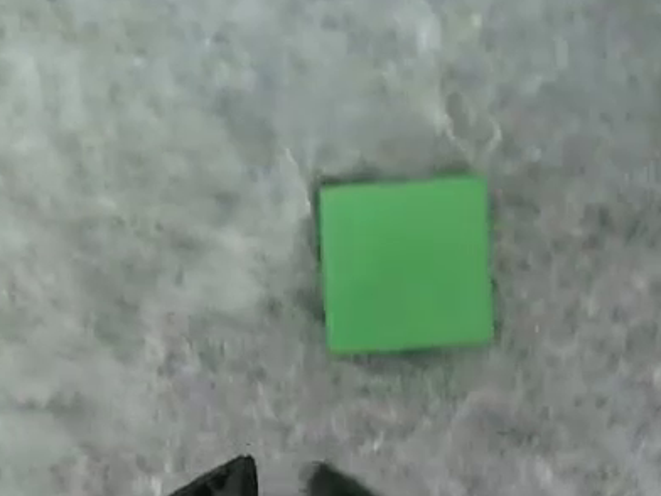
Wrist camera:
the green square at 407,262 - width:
0.037 m
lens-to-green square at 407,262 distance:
0.163 m
